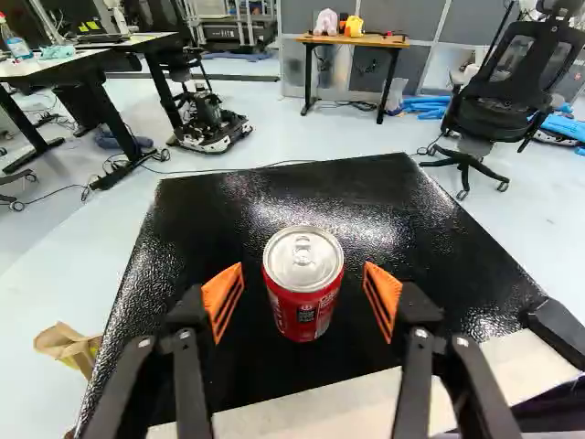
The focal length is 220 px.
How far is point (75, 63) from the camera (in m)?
1.03
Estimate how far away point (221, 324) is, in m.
0.15
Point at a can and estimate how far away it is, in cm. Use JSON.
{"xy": [303, 255], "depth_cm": 14.6}
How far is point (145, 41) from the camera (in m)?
1.38
